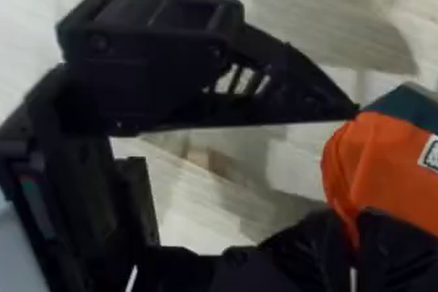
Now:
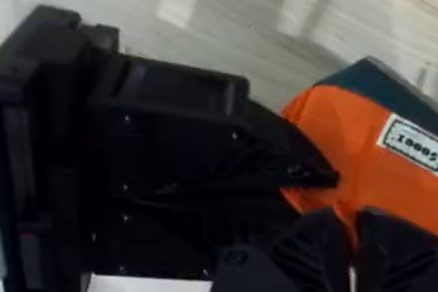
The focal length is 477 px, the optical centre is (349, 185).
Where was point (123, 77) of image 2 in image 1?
moved
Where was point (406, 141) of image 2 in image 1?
out of view
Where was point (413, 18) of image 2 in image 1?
out of view
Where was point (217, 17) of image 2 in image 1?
hidden
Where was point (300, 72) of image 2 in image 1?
hidden
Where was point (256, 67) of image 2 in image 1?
hidden
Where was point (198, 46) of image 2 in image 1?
hidden
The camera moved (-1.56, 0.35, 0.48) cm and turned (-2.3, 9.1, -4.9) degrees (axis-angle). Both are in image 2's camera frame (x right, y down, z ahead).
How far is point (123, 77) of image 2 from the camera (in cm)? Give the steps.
Match in image 1: it moved, so can't triangulate
Depth by eye: about 16.6 cm
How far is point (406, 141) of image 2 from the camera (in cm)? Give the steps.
Match in image 1: out of view, so can't triangulate
Depth by eye: about 24.1 cm
